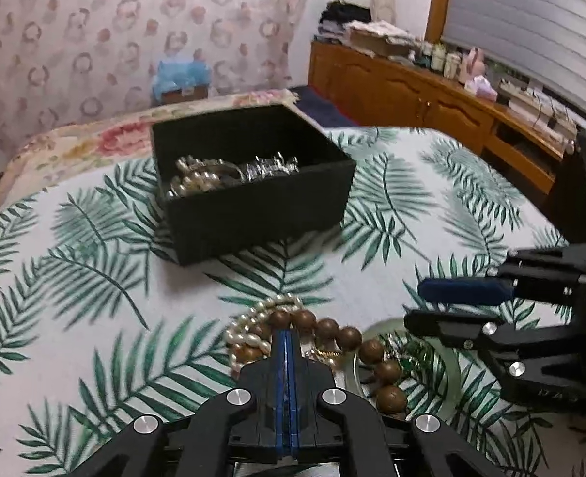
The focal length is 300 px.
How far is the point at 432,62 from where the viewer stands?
1453 mm

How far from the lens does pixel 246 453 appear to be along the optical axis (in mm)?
63

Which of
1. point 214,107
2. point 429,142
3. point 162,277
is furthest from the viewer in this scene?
point 214,107

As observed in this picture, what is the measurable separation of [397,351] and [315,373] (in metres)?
0.086

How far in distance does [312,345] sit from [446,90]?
146.7cm

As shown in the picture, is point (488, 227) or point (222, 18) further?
point (222, 18)

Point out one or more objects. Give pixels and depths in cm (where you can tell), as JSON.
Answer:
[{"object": "pale green jade bangle", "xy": [451, 370]}, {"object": "brown wooden bead bracelet", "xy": [337, 329]}, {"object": "floral pillow", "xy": [93, 137], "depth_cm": 94.6}, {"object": "wooden cabinet", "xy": [432, 99], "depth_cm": 125.5}, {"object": "black box", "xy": [257, 205], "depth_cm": 18.1}, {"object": "white pearl strand", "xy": [248, 322]}]

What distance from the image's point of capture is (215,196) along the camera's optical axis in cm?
16.1

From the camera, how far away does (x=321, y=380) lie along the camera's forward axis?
8.8 centimetres

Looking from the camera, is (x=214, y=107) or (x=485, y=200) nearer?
(x=485, y=200)

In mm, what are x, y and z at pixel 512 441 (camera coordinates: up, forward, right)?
(-118, 111, 136)

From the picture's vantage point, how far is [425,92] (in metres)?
1.280

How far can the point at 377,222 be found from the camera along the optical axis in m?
0.241

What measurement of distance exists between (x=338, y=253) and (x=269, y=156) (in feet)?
0.447

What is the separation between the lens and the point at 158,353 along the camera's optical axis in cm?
14.3

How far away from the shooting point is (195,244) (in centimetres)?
17.9

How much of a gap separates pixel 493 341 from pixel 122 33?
6.952ft

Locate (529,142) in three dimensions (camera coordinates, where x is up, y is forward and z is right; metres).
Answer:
(0.459, 0.982, 1.062)
